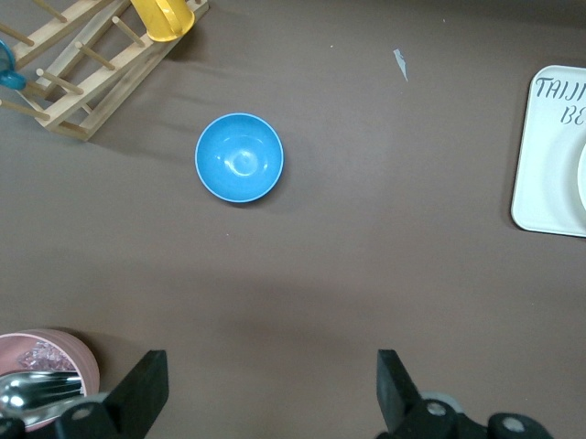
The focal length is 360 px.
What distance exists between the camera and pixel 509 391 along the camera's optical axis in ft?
1.950

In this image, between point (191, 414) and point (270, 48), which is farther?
point (191, 414)

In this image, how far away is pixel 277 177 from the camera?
543 millimetres

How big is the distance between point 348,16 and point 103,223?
1.744ft

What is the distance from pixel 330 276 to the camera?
593 mm

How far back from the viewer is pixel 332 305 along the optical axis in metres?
0.596

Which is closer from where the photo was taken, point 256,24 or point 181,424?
point 256,24

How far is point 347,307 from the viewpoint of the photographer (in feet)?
1.953

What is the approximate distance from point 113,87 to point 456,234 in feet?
2.015

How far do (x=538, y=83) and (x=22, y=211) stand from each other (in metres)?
0.883

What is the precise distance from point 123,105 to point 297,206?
33.4 cm

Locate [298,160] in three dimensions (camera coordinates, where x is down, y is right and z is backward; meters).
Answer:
(-0.104, 0.003, -0.584)

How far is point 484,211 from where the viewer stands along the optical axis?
0.581m

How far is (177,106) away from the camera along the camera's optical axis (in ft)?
1.915

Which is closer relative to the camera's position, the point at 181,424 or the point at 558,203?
the point at 558,203

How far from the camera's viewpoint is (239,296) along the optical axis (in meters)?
0.599

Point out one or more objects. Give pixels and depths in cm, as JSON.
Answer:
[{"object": "blue bowl", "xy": [239, 158], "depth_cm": 57.1}, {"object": "tray", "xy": [540, 183], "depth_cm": 57.5}]

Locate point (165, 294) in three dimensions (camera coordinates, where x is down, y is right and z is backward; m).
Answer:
(0.122, -0.223, -0.602)
